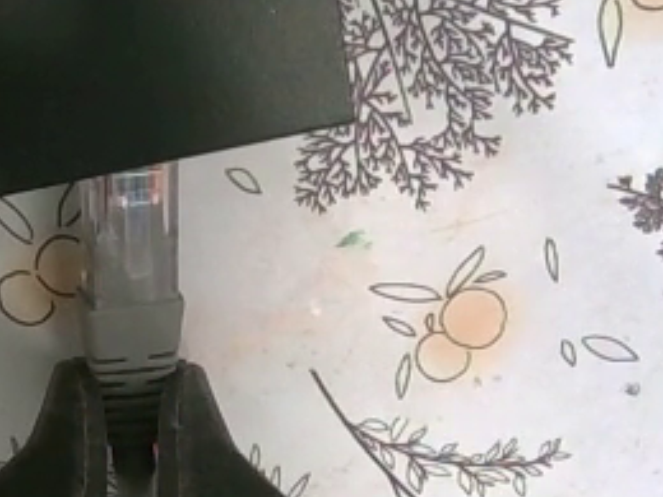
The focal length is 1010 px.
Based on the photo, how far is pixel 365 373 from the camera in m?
0.16

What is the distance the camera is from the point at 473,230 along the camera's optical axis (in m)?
0.15

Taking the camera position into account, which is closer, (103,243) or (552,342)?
(103,243)

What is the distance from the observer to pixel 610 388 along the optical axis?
163 mm

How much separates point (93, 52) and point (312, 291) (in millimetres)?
56

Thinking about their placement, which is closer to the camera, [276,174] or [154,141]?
[154,141]

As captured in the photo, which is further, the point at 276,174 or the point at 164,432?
the point at 276,174

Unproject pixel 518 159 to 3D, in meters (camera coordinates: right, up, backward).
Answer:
(0.026, 0.013, -0.148)

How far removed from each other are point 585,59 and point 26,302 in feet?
0.28

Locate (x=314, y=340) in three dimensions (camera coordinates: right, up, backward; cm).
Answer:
(-0.3, -1.4, -15.2)

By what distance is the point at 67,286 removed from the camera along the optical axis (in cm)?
14.3

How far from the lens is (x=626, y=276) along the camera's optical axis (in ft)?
0.52

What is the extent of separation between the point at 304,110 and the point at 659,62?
59 mm

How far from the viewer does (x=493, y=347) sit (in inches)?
6.21

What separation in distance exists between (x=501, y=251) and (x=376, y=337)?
22mm

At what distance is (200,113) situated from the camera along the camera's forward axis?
0.366 feet

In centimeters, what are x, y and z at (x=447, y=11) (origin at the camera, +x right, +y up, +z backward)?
(1.5, 3.2, -14.0)

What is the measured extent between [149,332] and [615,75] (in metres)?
0.07

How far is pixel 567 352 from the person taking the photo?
160 mm

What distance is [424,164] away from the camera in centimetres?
14.6
